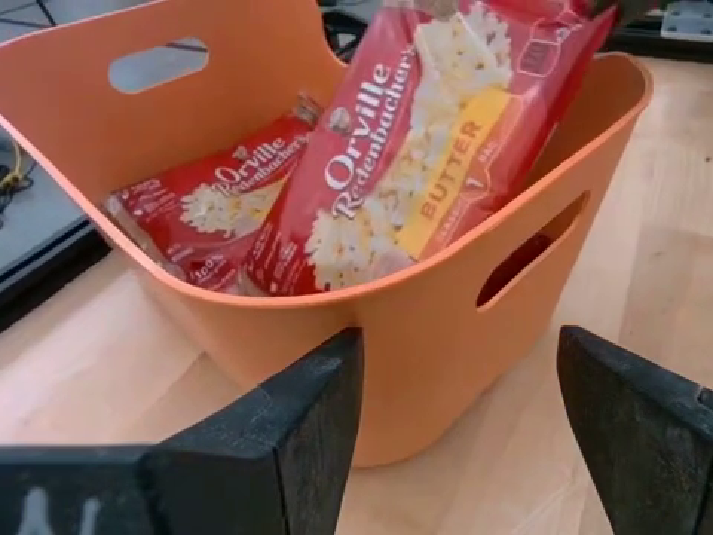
Q1. For the shortest reach from an image edge to the red butter-popcorn packet at (x=480, y=51), should the arm enter from the right or left edge?
A1. right

Q2. Which side of centre, left or right, is the only one the part of the red popcorn bag at (x=193, y=213) is absent from?
A2. right

Q3. Is the right half of the image free of the part of the basket at (x=104, y=135)?
A3. yes

Q4. Pulling the red popcorn bag at (x=193, y=213) toward the side edge of the photo it's farthest from: right or left?
A4. right

